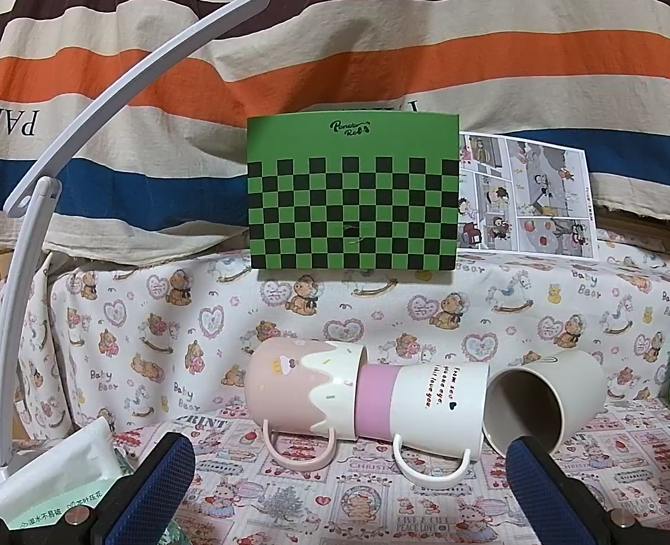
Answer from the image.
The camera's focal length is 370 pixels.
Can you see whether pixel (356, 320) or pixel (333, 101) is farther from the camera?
pixel (333, 101)
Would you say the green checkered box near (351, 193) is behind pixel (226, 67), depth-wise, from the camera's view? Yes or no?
no
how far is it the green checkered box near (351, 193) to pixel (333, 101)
0.157 meters
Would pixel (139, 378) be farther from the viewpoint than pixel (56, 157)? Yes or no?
yes
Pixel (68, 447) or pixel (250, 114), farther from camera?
pixel (250, 114)
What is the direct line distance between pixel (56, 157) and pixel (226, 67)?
0.228 meters
